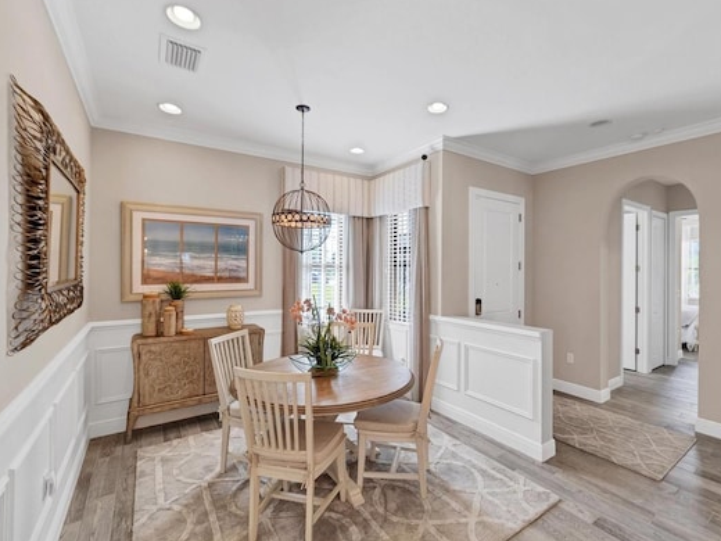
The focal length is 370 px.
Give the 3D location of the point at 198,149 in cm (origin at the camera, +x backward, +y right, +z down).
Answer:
(-386, -164, -125)

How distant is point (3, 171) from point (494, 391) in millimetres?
3395

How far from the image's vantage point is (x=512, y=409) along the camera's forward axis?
3055 millimetres

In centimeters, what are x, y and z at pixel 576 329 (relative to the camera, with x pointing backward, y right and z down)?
(-418, 258, 70)

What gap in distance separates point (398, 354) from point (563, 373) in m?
2.03

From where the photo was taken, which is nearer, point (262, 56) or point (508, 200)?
point (262, 56)

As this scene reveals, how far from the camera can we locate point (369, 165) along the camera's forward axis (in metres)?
4.74

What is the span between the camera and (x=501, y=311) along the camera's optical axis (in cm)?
432

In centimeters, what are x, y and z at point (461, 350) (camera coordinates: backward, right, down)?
(-358, 101, 79)

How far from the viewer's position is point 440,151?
3752mm

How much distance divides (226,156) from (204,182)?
375 mm

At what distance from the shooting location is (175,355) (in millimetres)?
3449

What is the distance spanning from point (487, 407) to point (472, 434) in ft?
0.94

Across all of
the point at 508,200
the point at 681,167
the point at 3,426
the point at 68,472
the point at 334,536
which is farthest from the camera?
the point at 508,200

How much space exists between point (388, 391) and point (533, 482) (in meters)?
1.30

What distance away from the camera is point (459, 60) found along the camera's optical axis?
2.31 metres

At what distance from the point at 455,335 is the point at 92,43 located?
3542mm

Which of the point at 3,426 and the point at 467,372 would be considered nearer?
the point at 3,426

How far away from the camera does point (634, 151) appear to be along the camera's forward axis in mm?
3660

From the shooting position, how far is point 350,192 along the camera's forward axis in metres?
4.59

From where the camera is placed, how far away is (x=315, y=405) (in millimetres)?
2067

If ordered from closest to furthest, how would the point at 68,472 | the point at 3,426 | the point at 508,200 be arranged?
the point at 3,426 < the point at 68,472 < the point at 508,200

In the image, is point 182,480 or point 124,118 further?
point 124,118
